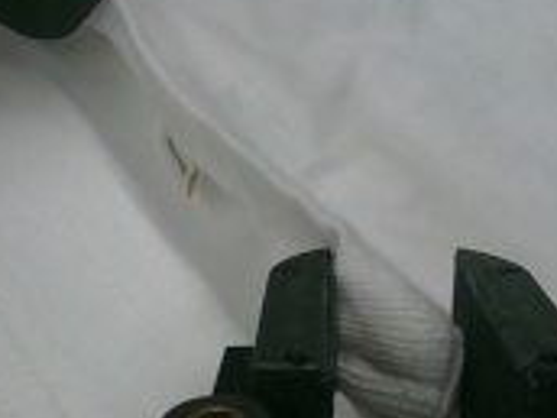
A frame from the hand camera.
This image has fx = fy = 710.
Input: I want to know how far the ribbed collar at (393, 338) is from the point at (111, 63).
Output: That's roughly 0.119 m.
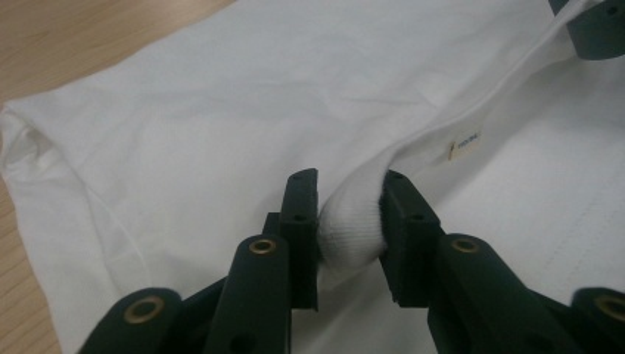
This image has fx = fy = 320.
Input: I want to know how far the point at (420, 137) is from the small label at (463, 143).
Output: That's roughly 0.027 m.
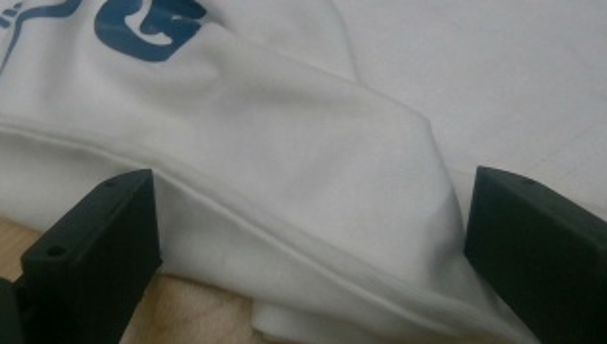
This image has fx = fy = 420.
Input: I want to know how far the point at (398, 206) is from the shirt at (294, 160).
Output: That's roughly 0.025 m.
